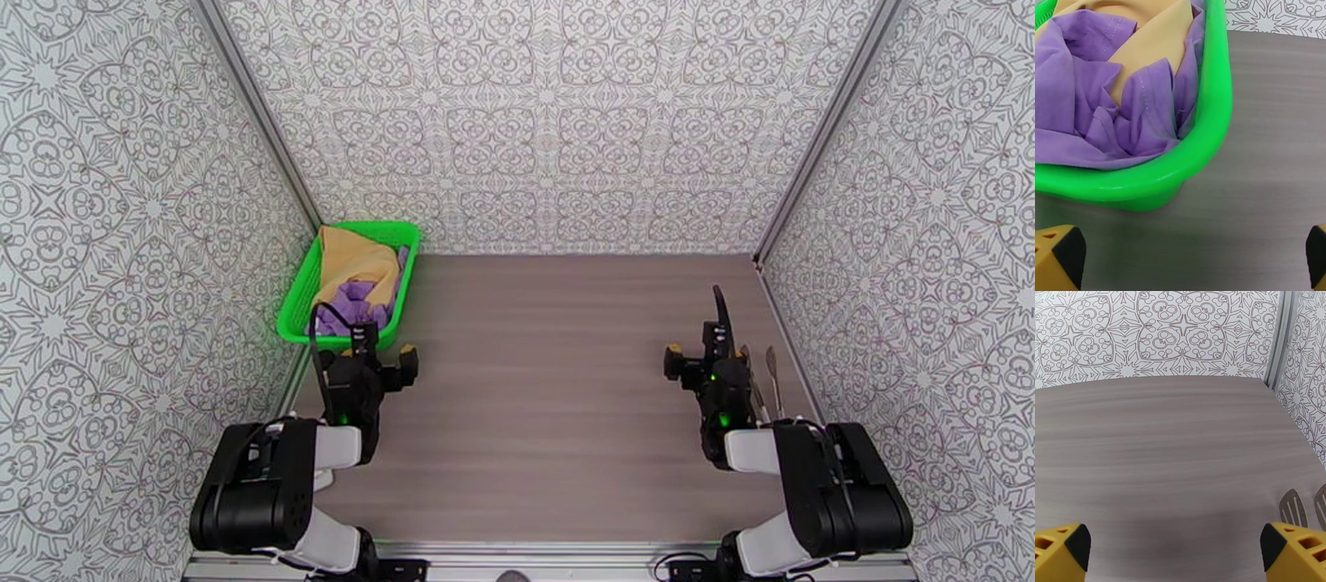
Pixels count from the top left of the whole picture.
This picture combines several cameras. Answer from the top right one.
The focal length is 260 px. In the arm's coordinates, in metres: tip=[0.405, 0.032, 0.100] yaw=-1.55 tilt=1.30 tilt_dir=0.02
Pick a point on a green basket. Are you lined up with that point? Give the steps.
Green basket: at (1116, 187)
Spot straight below the gripper: (1191, 290)
Error right in the picture ≈ -0.033 m
Error up in the picture ≈ 0.029 m
Picture right, in the arm's axes = (cos(yaw), sin(yaw)) = (cos(-1.55), sin(-1.55)) = (0.021, -1.000)
Picture up, in the arm's axes = (-sin(yaw), cos(yaw)) = (1.000, 0.021)
Move = error right · picture right + error up · picture up = -0.033 · (0.021, -1.000) + 0.029 · (1.000, 0.021) = (0.028, 0.034) m
Target = tip + move = (0.405, 0.032) + (0.028, 0.034) = (0.433, 0.066) m
Distance to move = √(0.028² + 0.034²) = 0.044 m
Lined up (within 0.02 m)? 0.044 ≥ 0.02, so no
